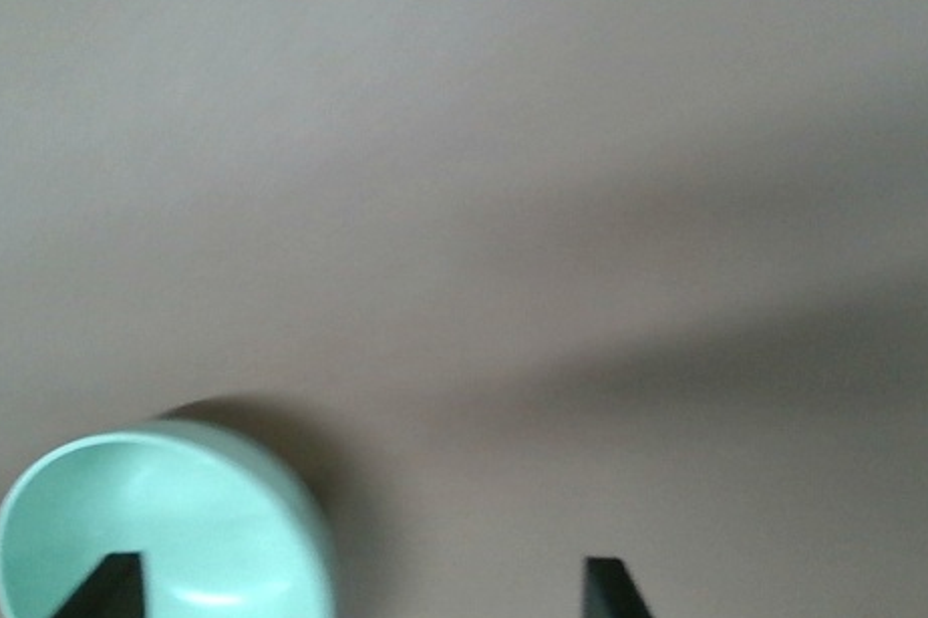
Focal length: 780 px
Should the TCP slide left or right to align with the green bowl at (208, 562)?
left
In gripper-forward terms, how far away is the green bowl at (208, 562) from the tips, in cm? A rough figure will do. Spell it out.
fifteen centimetres
